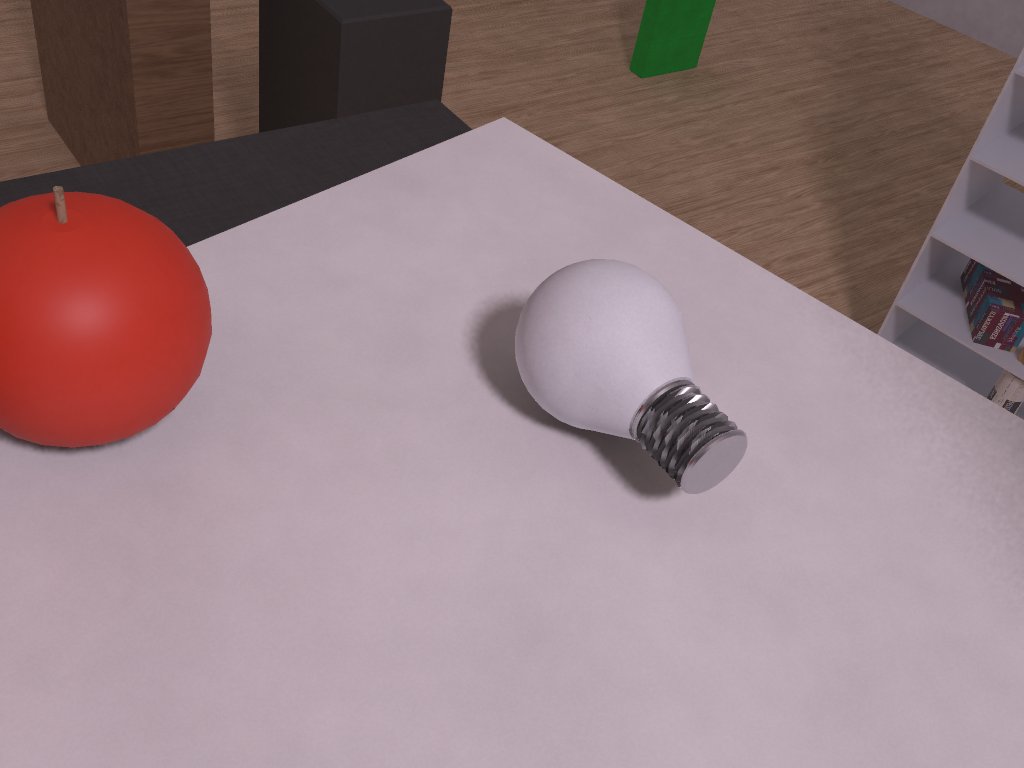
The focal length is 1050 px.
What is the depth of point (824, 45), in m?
3.058
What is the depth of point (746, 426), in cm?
37.2
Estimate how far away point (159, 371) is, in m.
0.290
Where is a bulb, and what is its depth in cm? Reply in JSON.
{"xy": [624, 369], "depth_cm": 31.9}
